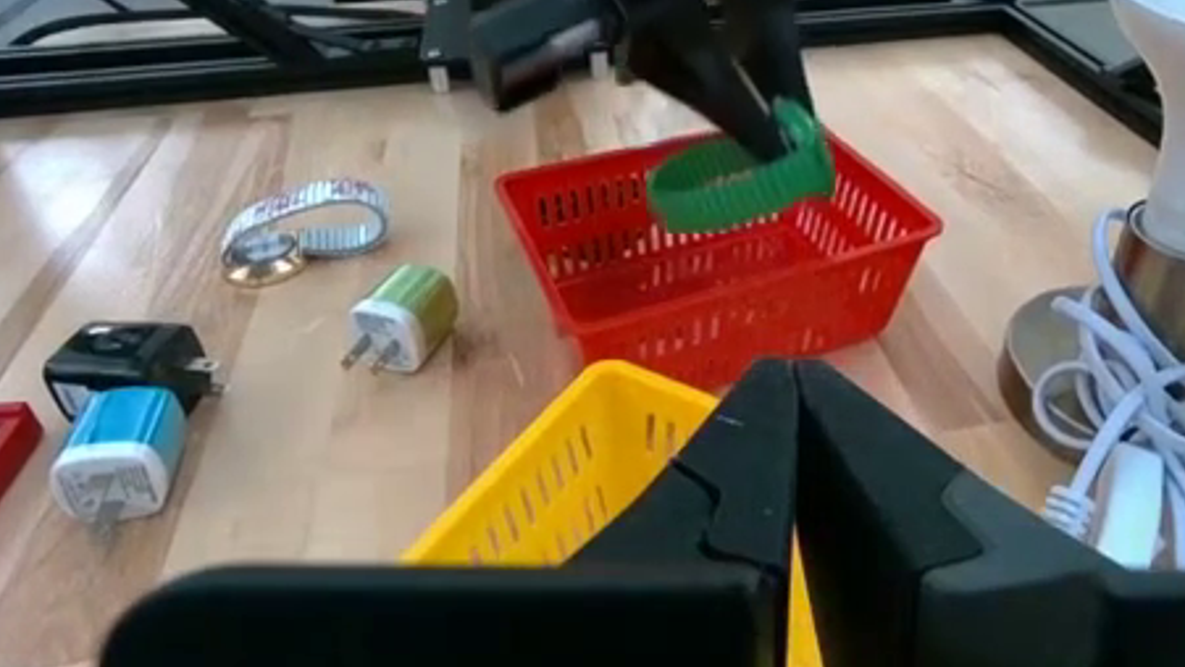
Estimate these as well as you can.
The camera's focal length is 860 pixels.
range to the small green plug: 331 millimetres
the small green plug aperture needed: 39 millimetres
